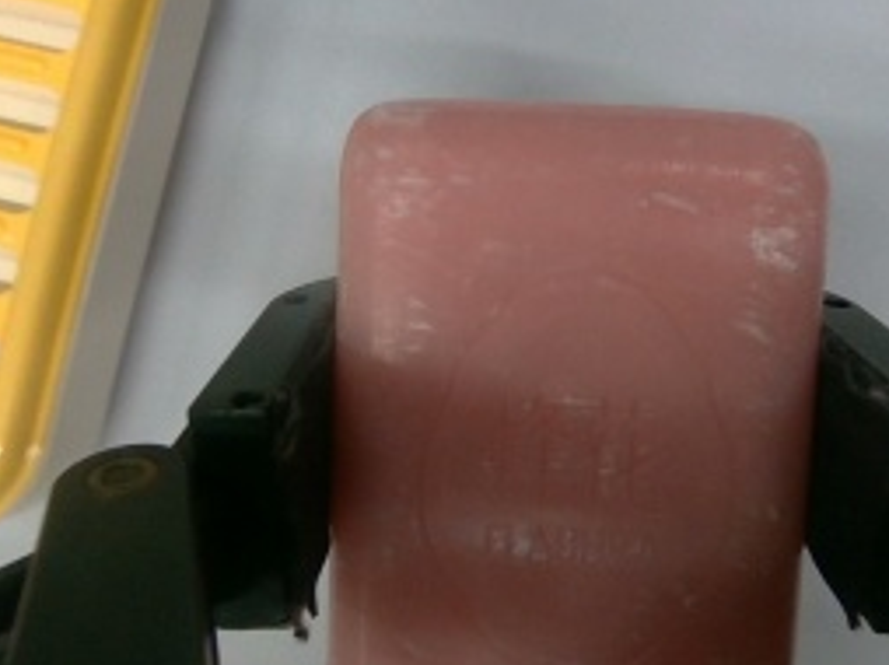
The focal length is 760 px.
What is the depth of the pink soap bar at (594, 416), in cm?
7.2
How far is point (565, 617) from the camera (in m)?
0.071
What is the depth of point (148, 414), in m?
0.165
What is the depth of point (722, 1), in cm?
16.0
